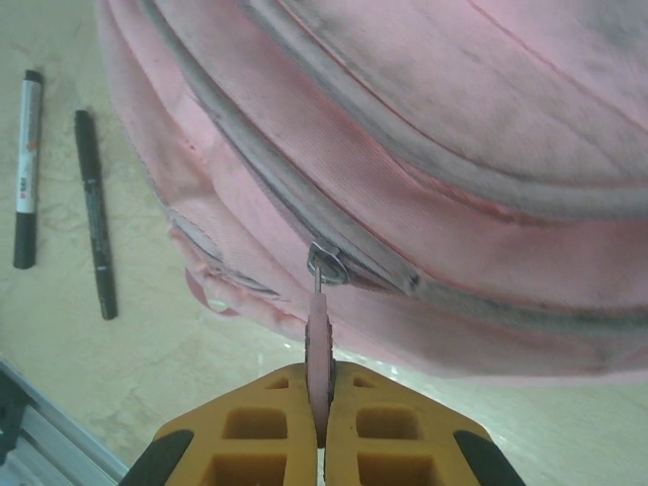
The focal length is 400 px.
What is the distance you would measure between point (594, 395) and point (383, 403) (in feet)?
0.47

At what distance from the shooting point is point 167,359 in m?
0.25

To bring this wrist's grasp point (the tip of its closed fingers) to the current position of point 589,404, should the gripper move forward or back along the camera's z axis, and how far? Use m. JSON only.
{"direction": "forward", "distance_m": 0.072}

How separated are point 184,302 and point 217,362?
0.138ft

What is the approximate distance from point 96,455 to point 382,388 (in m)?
0.30

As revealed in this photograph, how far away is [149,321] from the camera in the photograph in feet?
0.85

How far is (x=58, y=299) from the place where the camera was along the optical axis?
0.29 metres

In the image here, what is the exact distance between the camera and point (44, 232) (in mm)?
294

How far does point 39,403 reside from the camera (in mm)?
308

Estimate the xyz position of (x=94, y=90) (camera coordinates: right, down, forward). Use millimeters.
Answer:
(-153, -101, 266)

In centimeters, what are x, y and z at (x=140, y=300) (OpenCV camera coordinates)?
(-11.9, 3.9, 26.0)

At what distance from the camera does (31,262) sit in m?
0.30

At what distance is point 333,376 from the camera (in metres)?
0.08

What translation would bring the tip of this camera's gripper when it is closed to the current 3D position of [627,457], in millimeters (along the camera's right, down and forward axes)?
(124, 54, 68)

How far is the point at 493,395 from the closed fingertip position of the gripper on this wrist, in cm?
12.1

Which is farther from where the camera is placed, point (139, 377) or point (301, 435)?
point (139, 377)

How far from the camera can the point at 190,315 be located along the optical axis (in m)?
0.24

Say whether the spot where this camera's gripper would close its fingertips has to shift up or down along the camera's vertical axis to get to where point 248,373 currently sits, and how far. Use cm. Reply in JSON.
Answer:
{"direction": "down", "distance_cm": 4.3}

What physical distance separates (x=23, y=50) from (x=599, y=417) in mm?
418

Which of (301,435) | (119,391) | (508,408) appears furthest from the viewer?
(119,391)

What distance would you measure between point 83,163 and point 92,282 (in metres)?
0.08

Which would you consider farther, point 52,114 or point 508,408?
point 52,114

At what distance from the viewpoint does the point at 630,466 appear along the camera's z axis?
0.16 m

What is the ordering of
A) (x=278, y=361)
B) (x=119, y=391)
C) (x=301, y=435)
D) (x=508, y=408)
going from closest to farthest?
(x=301, y=435) < (x=508, y=408) < (x=278, y=361) < (x=119, y=391)

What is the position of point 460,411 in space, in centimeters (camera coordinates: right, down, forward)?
(6.5, 8.0, 18.6)

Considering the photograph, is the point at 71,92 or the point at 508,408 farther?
the point at 71,92
